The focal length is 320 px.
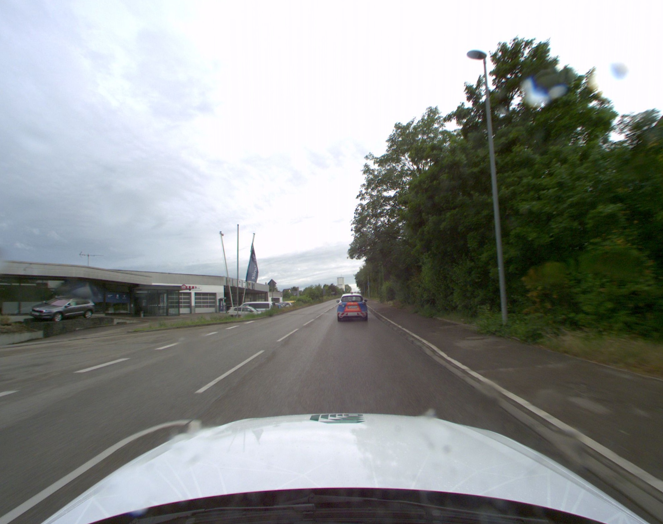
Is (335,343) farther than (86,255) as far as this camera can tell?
No

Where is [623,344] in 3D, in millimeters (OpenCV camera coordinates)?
(5124, 1434, 5567)

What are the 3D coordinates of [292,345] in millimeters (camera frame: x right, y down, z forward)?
(-1149, 2463, 9489)

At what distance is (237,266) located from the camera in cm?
2449

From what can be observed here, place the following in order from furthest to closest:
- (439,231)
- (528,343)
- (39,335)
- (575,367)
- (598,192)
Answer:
(39,335) → (439,231) → (598,192) → (528,343) → (575,367)

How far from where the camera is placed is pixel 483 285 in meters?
12.6

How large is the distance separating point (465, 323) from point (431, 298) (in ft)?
20.3

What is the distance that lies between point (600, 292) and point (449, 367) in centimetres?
433

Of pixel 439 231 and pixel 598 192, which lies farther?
pixel 439 231

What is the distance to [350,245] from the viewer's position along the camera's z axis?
25339 mm

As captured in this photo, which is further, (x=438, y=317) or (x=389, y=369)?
(x=438, y=317)

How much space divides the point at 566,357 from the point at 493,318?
387 centimetres

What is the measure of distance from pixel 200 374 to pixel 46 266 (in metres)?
27.8

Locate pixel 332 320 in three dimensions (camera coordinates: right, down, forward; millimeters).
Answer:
(54, 3360, 18375)

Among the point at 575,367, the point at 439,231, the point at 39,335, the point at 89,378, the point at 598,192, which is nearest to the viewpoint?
the point at 575,367

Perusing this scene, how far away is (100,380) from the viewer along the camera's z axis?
606 centimetres

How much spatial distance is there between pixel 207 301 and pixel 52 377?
4402cm

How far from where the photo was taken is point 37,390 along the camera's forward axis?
17.9 ft

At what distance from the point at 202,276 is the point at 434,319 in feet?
133

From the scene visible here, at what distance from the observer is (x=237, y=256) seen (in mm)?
24499

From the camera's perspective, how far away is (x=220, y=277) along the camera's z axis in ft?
164

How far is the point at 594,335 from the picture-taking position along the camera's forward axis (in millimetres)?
6575

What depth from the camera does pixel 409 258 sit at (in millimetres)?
21628
